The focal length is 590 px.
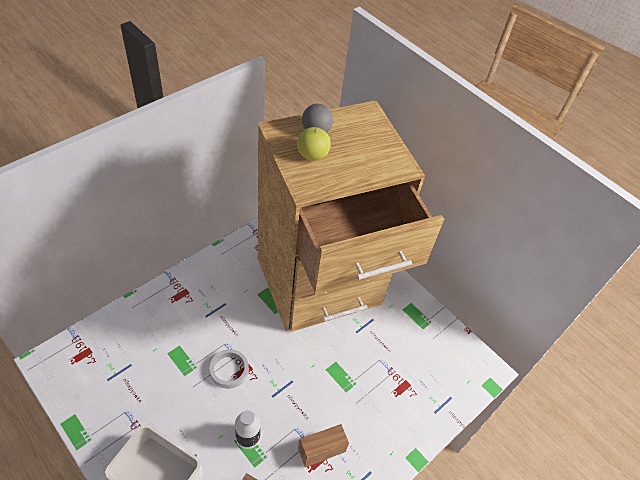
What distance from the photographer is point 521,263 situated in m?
1.43

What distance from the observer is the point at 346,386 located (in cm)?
145.1

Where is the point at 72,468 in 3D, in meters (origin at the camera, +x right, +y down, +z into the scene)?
(-0.859, 0.793, 2.032)

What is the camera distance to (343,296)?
1.47 m

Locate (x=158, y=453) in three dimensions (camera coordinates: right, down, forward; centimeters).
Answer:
(-36.2, 47.9, 131.3)

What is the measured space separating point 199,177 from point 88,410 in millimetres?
802

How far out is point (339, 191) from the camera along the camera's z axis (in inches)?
45.80

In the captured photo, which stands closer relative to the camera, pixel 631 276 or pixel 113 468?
pixel 113 468

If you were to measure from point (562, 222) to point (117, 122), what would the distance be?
1.10 m

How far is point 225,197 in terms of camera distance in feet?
6.71

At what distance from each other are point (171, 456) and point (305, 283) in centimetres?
48.9

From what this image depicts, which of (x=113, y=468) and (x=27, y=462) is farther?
(x=27, y=462)

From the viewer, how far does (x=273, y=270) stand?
1490 millimetres

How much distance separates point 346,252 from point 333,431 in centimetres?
45.0

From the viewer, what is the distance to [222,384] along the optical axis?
140.4cm

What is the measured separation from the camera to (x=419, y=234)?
1.17 metres
